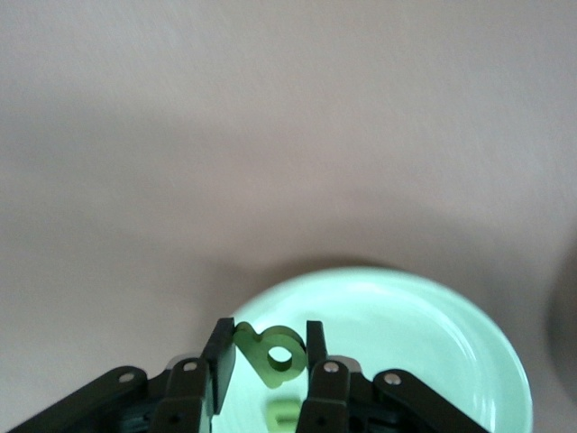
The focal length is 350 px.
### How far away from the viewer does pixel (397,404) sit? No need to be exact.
10 centimeters

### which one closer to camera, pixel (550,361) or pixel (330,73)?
pixel (330,73)

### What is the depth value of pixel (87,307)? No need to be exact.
22 centimeters

